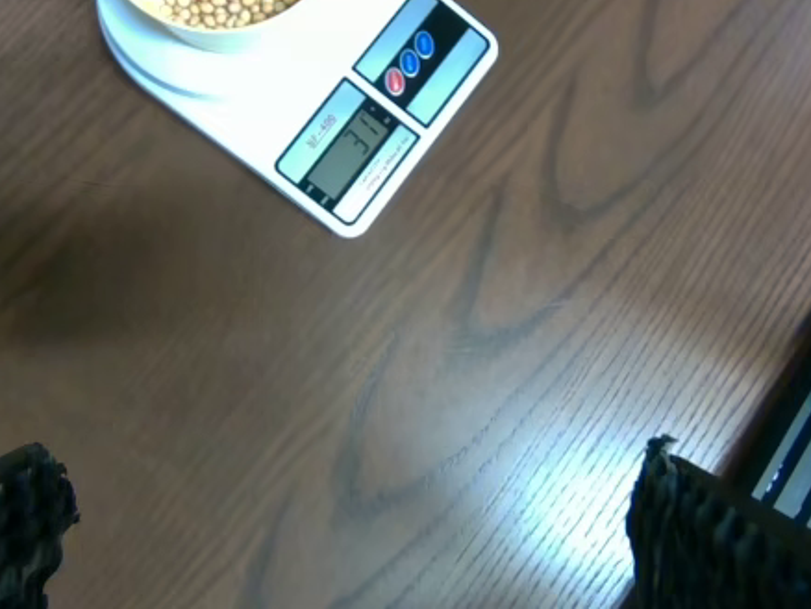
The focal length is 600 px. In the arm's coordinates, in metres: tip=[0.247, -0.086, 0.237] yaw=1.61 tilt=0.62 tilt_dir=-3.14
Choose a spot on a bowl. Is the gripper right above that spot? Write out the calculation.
Bowl: pixel (212, 41)
Where the gripper would land: (343, 409)
Offset right in the image ≈ -0.066 m
Offset up in the image ≈ 0.180 m
Image right, in the arm's axes = (cos(yaw), sin(yaw)) = (cos(1.61), sin(1.61)) = (-0.039, 0.999)
Image up, in the arm's axes = (-sin(yaw), cos(yaw)) = (-0.999, -0.039)
Move = offset right * image right + offset up * image up = -0.066 * (-0.039, 0.999) + 0.180 * (-0.999, -0.039) = (-0.177, -0.073) m
Target = tip + move = (0.247, -0.086) + (-0.177, -0.073) = (0.070, -0.159) m
Distance to move = sqrt((-0.177)^2 + (-0.073)^2) = 0.191 m
Lined up (within 0.02 m)? 0.191 >= 0.02, so no
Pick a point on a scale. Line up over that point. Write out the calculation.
Scale: pixel (326, 106)
Where the gripper would land: (343, 409)
Offset right in the image ≈ -0.011 m
Offset up in the image ≈ 0.171 m
Image right, in the arm's axes = (cos(yaw), sin(yaw)) = (cos(1.61), sin(1.61)) = (-0.039, 0.999)
Image up, in the arm's axes = (-sin(yaw), cos(yaw)) = (-0.999, -0.039)
Move = offset right * image right + offset up * image up = -0.011 * (-0.039, 0.999) + 0.171 * (-0.999, -0.039) = (-0.170, -0.018) m
Target = tip + move = (0.247, -0.086) + (-0.170, -0.018) = (0.077, -0.104) m
Distance to move = sqrt((-0.170)^2 + (-0.018)^2) = 0.171 m
Lined up to begin with (within 0.02 m)? 0.171 >= 0.02, so no
